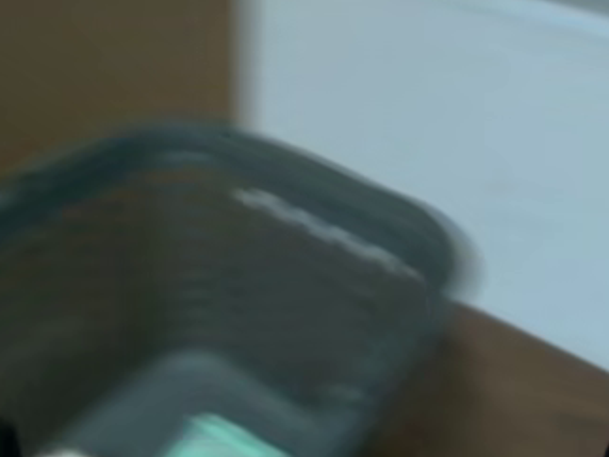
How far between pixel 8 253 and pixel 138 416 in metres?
0.229

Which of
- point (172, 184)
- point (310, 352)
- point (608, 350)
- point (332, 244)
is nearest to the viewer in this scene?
point (332, 244)

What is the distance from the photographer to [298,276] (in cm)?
49.4

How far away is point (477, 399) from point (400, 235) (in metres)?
0.308

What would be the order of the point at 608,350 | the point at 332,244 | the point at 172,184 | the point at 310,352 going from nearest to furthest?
the point at 332,244
the point at 172,184
the point at 310,352
the point at 608,350

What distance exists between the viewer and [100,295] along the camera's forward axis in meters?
0.489

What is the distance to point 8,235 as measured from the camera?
15.43 inches

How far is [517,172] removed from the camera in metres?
0.637

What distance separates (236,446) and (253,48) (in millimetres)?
480

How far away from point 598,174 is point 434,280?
0.286m

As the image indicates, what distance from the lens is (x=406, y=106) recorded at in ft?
2.236

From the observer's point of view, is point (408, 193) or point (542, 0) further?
point (408, 193)

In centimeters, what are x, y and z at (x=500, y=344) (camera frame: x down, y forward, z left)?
(13.4, 70.3, -22.6)

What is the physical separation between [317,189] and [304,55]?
0.340 metres

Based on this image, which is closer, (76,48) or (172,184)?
(172,184)

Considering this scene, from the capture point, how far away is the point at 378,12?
0.651 metres

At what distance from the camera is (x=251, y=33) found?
2.467ft

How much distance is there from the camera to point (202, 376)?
0.600 meters

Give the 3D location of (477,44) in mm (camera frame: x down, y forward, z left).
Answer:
(-181, 603, -171)

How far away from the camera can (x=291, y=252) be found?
0.489 meters

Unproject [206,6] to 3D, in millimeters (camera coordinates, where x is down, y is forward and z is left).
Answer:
(-241, 669, 107)

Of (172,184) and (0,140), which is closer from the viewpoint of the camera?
(172,184)

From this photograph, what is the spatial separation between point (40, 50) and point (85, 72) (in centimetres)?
5.3
